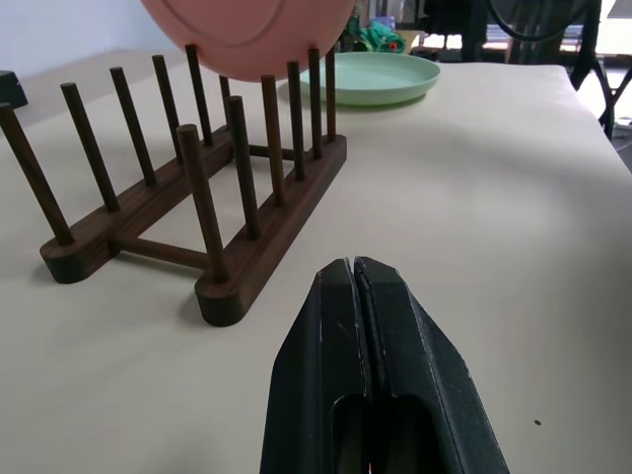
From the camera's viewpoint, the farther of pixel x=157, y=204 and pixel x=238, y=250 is pixel x=157, y=204.
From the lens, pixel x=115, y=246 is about 24 cm away.
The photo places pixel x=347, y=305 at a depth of 8 cm.
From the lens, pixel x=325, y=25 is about 26 cm away.
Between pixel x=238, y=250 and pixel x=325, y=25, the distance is 16 cm.
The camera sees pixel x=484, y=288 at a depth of 21 cm.
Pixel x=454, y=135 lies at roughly 39 cm from the camera.
